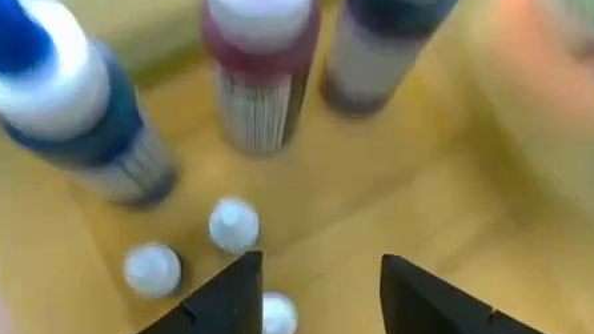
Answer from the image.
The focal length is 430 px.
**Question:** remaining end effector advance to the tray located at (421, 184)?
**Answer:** 3.5 in from the fingertips.

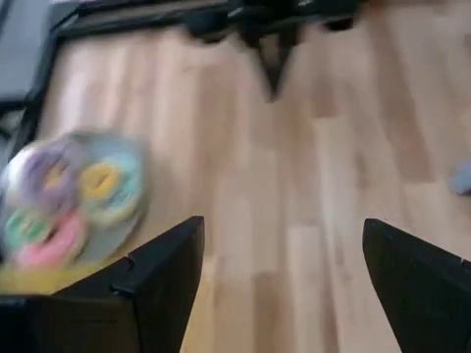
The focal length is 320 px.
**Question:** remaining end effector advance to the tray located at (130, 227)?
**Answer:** 9.4 in from the fingertips.

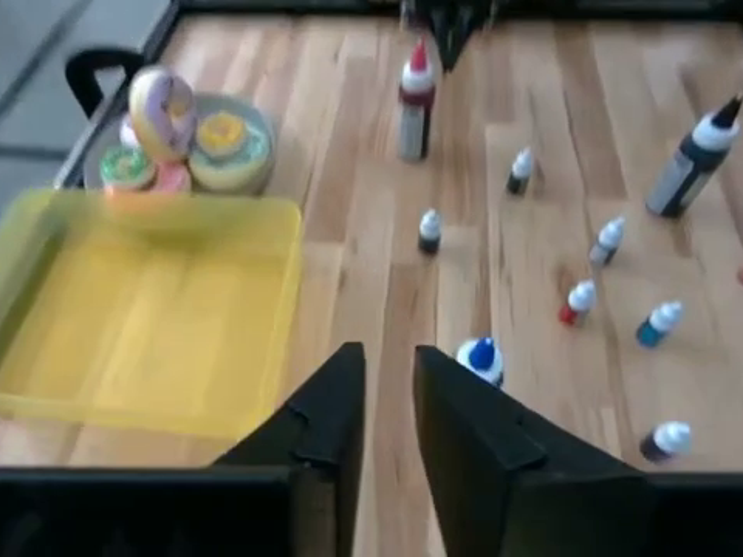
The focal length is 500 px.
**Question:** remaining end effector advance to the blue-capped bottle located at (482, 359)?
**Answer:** 6.2 in from the fingertips.

